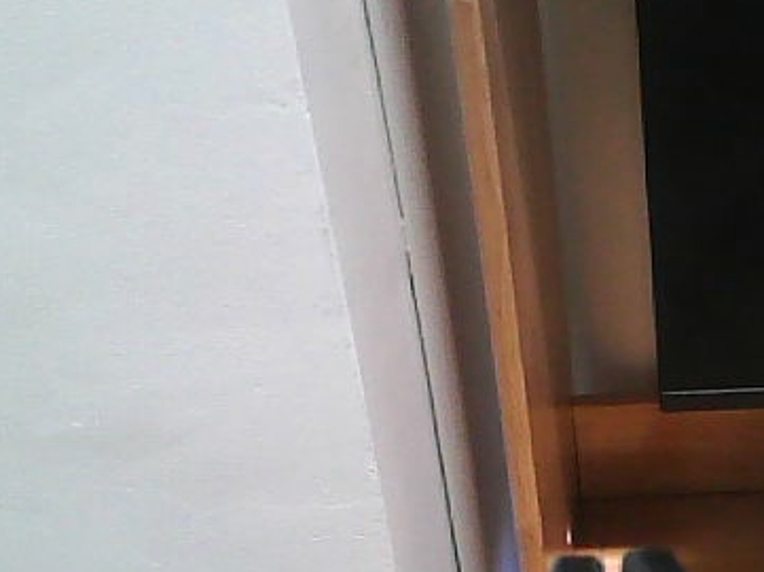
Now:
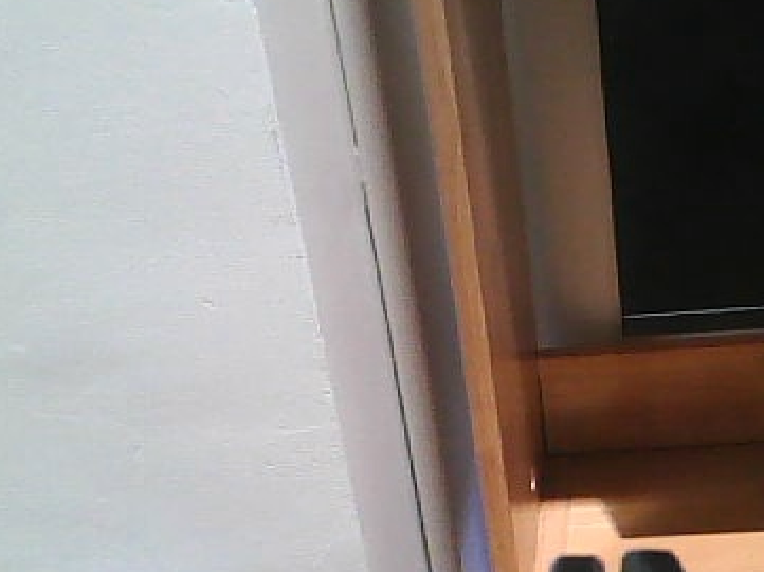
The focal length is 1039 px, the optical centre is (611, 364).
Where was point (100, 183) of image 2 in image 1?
[157, 274]
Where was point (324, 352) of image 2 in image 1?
[370, 433]
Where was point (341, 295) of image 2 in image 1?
[387, 373]
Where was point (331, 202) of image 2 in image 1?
[377, 283]
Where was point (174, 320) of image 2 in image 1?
[226, 402]
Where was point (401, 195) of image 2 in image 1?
[443, 257]
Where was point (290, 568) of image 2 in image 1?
out of view
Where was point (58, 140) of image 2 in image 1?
[116, 234]
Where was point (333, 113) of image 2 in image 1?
[380, 194]
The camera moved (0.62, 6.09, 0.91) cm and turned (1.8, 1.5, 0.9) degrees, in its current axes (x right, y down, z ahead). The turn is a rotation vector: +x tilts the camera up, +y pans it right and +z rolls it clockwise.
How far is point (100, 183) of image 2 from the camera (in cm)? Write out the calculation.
Match in image 1: (157, 274)
Lens distortion: small
Corrected for the turn = (157, 274) rotated by (-1.8, -1.5, -0.9) degrees = (124, 313)
Parallax in y = 313 − 183 = 130 px
Pixels from centre = 313 − 364 = -51 px
Depth = (focal length × move down − pixels from centre × move ahead) / parallax = (1039 × 6.09 − (-51) × 0.91) / 130 = (6327.51 − (-46.41)) / 130 = 6373.92 / 130 = 49.0 cm
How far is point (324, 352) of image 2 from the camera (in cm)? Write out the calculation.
Match in image 1: (370, 433)
Lens distortion: small
Corrected for the turn = (370, 433) rotated by (-1.8, -1.5, -0.9) degrees = (342, 470)
Parallax in y = 470 − 352 = 118 px
Pixels from centre = 470 − 364 = 106 px
Depth = (focal length × move down − pixels from centre × move ahead) / parallax = (1039 × 6.09 − 106 × 0.91) / 118 = (6327.51 − 96.46) / 118 = 6231.05 / 118 = 52.8 cm
